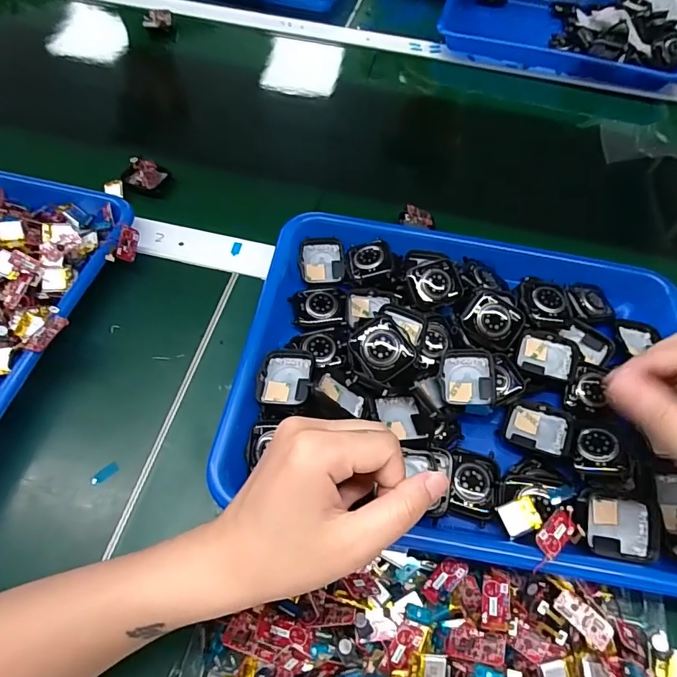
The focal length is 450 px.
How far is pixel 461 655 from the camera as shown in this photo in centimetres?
23.5

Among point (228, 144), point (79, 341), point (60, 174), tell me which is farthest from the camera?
point (228, 144)

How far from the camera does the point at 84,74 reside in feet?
3.718

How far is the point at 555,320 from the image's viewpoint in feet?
1.094

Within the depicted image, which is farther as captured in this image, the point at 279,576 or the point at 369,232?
the point at 369,232

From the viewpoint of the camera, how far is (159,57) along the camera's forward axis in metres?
1.294

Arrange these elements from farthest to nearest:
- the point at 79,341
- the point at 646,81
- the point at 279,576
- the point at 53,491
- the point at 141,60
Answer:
the point at 141,60 → the point at 646,81 → the point at 79,341 → the point at 53,491 → the point at 279,576

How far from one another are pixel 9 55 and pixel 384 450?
121.1 centimetres

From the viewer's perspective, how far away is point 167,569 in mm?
216

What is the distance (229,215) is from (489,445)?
1581 mm

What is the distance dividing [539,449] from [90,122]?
4.391 feet

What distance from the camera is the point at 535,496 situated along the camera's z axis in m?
0.275

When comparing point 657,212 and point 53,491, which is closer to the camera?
point 53,491

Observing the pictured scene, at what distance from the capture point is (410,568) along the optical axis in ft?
0.887

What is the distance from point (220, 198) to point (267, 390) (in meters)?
1.516

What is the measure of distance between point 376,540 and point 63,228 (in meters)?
0.335

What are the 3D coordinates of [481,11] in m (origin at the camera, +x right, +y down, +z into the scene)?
(0.227, -0.518, 0.714)

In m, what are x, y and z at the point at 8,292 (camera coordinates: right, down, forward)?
(-0.247, -0.035, 0.338)

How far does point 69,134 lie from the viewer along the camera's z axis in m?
1.129

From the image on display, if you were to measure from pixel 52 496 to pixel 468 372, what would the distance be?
287 mm

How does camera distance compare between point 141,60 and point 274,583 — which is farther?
point 141,60

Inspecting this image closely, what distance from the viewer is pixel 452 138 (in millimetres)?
1114

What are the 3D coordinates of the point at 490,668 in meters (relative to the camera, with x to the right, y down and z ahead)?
(0.076, 0.165, 0.225)
